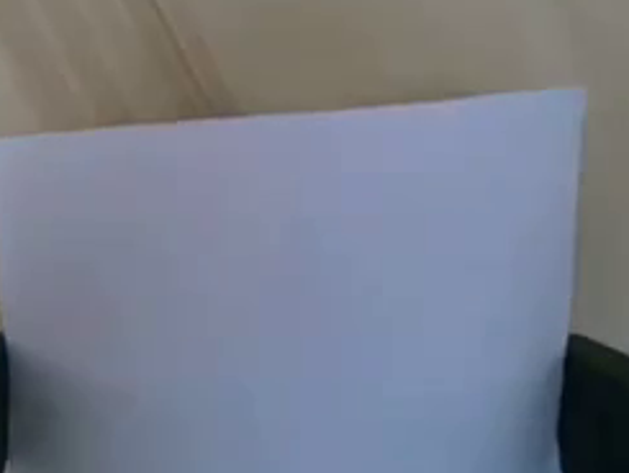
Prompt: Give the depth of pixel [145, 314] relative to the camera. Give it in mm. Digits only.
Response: 92

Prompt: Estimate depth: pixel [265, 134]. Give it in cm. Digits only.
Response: 8.8

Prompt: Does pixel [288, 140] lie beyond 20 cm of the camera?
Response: No

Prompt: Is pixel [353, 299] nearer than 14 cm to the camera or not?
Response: Yes

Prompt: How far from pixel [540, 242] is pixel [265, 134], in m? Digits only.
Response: 0.035

